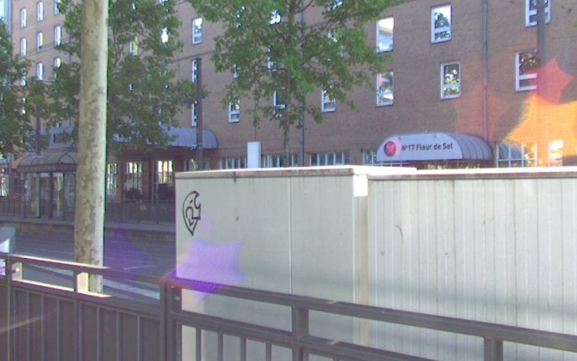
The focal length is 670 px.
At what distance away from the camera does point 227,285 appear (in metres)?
11.5

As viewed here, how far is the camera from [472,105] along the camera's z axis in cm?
3130

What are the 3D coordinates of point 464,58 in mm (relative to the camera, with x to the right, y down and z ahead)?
(8333, -5597, 31650)

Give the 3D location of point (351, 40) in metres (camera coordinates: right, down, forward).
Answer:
(1.77, -3.82, 18.77)

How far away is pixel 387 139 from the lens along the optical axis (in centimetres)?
3127

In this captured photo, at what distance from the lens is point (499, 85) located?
3040 centimetres

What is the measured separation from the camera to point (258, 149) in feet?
135

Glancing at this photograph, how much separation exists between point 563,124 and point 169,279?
21615 mm

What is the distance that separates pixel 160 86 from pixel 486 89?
48.5ft

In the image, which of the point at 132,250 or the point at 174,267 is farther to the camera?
the point at 132,250

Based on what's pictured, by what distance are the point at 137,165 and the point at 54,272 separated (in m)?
40.5

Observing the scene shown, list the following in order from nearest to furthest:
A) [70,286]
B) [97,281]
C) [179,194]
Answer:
1. [179,194]
2. [70,286]
3. [97,281]

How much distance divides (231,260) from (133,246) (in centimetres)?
563

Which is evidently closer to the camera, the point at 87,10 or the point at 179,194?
the point at 179,194

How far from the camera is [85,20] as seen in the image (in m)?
4.25

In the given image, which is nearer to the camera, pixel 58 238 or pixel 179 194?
pixel 179 194

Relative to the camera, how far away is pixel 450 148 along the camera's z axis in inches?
1141

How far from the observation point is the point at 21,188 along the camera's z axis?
64.7 m

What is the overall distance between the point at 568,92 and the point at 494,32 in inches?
176

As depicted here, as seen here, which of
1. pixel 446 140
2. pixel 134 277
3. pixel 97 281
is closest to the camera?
pixel 97 281

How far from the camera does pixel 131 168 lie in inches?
2025

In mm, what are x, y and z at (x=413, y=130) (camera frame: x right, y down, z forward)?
(6245, -2406, 33563)

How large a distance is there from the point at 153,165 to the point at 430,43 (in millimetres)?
24506
